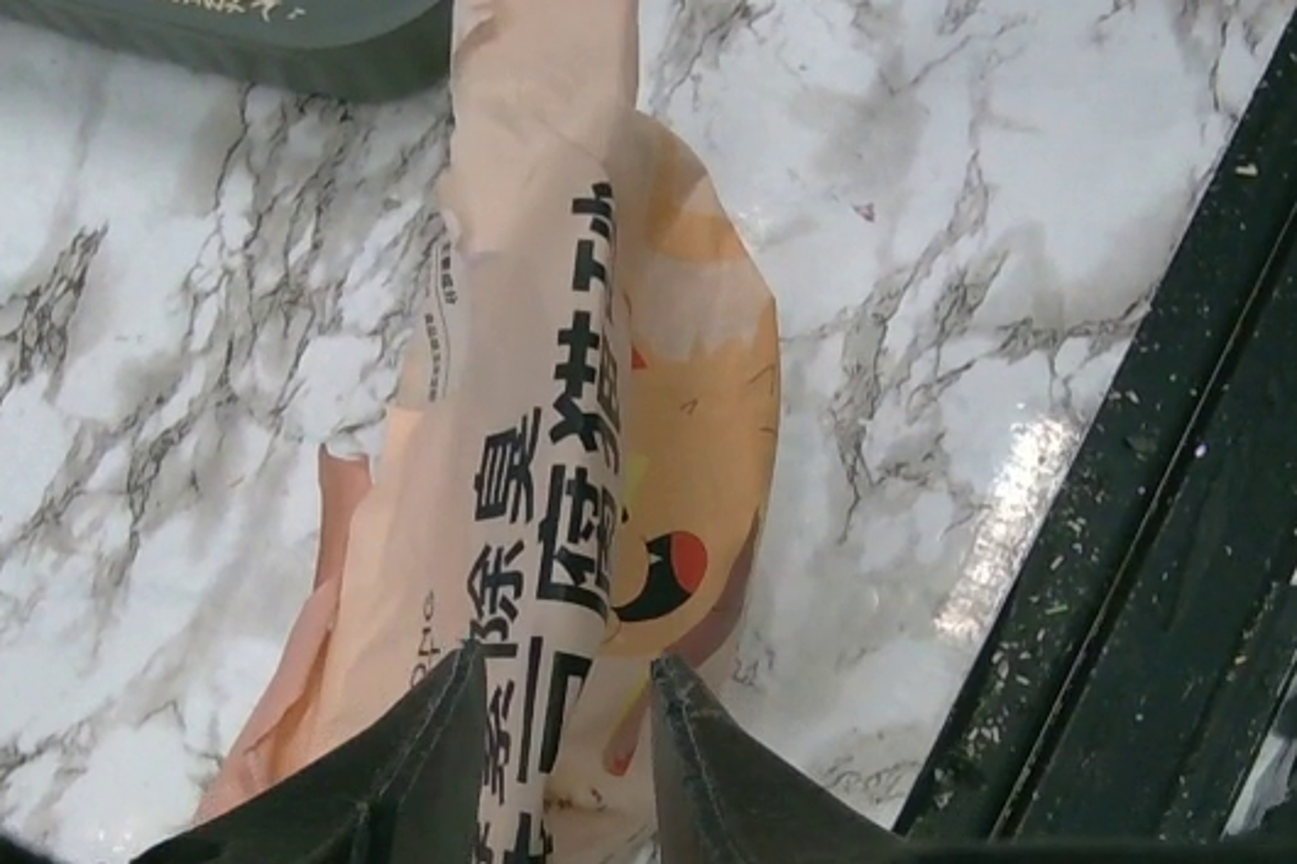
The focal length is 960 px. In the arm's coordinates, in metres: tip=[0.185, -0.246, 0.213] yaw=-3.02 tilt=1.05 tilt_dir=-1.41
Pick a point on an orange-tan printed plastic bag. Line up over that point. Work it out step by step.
Orange-tan printed plastic bag: at (561, 510)
Spot straight below the gripper: (583, 680)
Gap right in the picture ≈ -0.004 m
Gap up in the picture ≈ 0.032 m
Picture right, in the arm's axes = (cos(yaw), sin(yaw)) = (cos(-3.02), sin(-3.02)) = (-0.993, -0.121)
Picture up, in the arm's axes = (-sin(yaw), cos(yaw)) = (0.121, -0.993)
Move = gap right × picture right + gap up × picture up = -0.004 × (-0.993, -0.121) + 0.032 × (0.121, -0.993) = (0.008, -0.031) m
New position = tip + move = (0.185, -0.246) + (0.008, -0.031) = (0.193, -0.277) m
Length of the move = √(0.008² + (-0.031)²) = 0.032 m
Lined up before moving (within 0.02 m)? 0.032 ≥ 0.02, so no
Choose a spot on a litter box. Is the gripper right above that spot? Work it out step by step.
Litter box: at (360, 37)
Spot straight below the gripper: (583, 680)
Gap right in the picture ≈ -0.084 m
Gap up in the picture ≈ 0.217 m
Picture right, in the arm's axes = (cos(yaw), sin(yaw)) = (cos(-3.02), sin(-3.02)) = (-0.993, -0.121)
Picture up, in the arm's axes = (-sin(yaw), cos(yaw)) = (0.121, -0.993)
Move = gap right × picture right + gap up × picture up = -0.084 × (-0.993, -0.121) + 0.217 × (0.121, -0.993) = (0.110, -0.205) m
New position = tip + move = (0.185, -0.246) + (0.110, -0.205) = (0.295, -0.451) m
Length of the move = √(0.110² + (-0.205)²) = 0.233 m
Lined up (within 0.02 m)? 0.233 ≥ 0.02, so no
